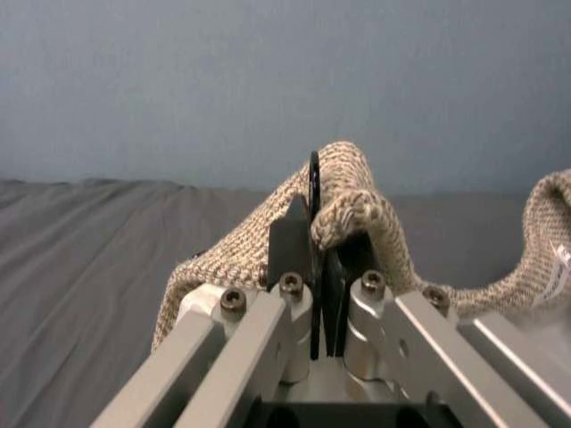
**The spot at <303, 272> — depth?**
3.8 inches.

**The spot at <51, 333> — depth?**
12.6 inches.

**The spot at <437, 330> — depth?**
2.7 inches.

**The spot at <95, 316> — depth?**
13.1 inches.

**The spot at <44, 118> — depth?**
23.7 inches.

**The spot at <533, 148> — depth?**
19.2 inches.

